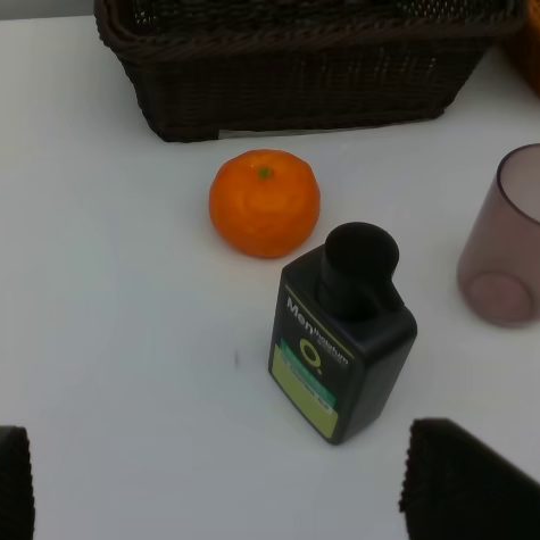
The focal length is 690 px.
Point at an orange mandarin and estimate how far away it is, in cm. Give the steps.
Position in the image: (263, 204)
Opposite edges: (209, 204), (320, 204)
Size in pixels = 320 − 209 = 111 px
Physical size ≈ 7.2 cm
Distance from the camera = focal length × physical size / size in pixels = 690 × 7.2 / 111 = 44.8 cm
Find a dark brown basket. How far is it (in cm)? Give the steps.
Position in the image: (306, 68)
Opposite edges: (125, 71), (472, 71)
Size in pixels = 472 − 125 = 347 px
Physical size ≈ 25.1 cm
Distance from the camera = focal length × physical size / size in pixels = 690 × 25.1 / 347 = 49.9 cm
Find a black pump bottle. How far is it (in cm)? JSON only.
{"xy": [340, 330], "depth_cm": 31.7}
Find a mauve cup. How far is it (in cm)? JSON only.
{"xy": [511, 238], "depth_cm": 37.5}
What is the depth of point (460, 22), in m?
0.457
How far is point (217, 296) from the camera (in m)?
0.449
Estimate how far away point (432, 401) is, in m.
0.404
